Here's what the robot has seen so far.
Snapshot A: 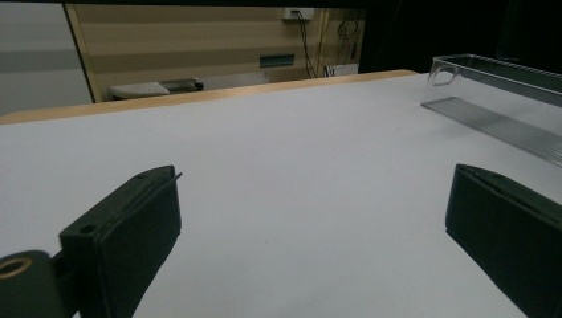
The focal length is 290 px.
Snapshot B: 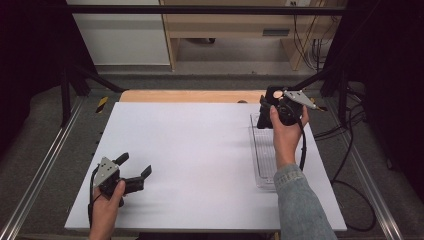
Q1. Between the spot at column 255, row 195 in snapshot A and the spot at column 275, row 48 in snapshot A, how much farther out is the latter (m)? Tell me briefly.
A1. 1.296 meters more distance.

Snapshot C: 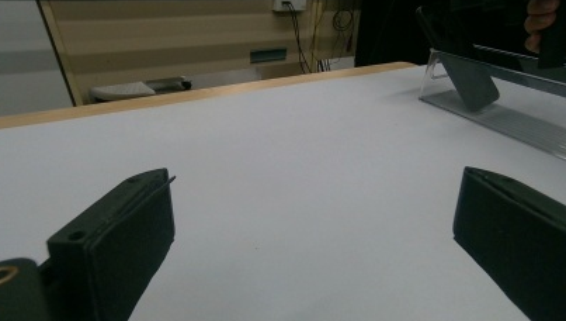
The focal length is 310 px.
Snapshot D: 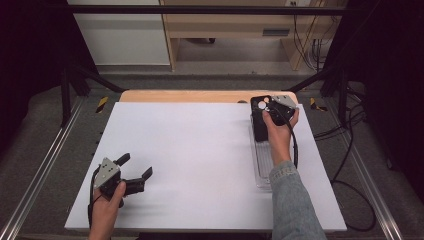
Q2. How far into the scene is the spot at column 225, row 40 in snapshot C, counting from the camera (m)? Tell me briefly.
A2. Estimated at 1.436 meters.

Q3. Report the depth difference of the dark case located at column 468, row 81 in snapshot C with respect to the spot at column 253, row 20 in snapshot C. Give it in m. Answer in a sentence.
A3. My estimate is -1.062 meters.

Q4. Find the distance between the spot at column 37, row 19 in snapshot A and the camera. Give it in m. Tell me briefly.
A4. Depth: 1.033 meters.

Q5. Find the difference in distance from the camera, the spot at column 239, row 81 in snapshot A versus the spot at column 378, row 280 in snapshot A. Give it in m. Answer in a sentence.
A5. The spot at column 239, row 81 in snapshot A is farther by 1.728 meters.

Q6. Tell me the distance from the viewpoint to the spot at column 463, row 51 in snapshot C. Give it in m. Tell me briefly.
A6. Looks like 0.443 meters.

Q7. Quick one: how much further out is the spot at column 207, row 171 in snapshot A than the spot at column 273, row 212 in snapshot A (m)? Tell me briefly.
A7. Roughly 0.042 meters.

